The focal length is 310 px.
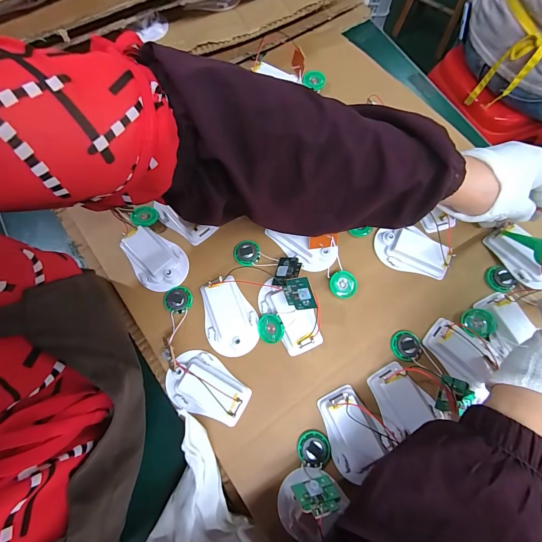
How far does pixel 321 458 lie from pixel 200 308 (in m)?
0.178

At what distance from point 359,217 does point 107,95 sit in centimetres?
20.9

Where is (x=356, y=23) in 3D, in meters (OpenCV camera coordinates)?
(0.133, -0.383, 0.480)

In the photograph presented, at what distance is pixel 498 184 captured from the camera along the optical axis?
258mm

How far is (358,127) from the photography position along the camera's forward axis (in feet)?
0.736

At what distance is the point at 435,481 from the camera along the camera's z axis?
187 millimetres

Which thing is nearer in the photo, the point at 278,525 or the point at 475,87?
the point at 278,525

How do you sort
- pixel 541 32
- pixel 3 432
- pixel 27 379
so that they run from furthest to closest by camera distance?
pixel 541 32 > pixel 27 379 > pixel 3 432

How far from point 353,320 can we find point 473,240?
0.166 metres

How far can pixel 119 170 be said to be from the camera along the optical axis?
182mm

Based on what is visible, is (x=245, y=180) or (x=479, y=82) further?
(x=479, y=82)

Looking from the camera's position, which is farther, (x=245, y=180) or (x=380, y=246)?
(x=380, y=246)

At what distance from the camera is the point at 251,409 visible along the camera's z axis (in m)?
0.290

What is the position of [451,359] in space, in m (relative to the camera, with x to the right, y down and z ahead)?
(0.171, 0.084, 0.294)

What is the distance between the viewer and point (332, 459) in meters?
0.277

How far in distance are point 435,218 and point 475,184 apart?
0.080 m

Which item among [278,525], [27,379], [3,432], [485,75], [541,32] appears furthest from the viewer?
[485,75]

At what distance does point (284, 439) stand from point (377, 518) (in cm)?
10.4

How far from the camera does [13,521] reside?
157 millimetres

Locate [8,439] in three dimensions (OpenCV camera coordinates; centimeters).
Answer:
(-13.5, 8.6, 15.9)

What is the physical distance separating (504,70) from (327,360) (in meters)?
0.782

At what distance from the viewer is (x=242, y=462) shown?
27.9 cm

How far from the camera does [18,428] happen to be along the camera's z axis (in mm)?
166
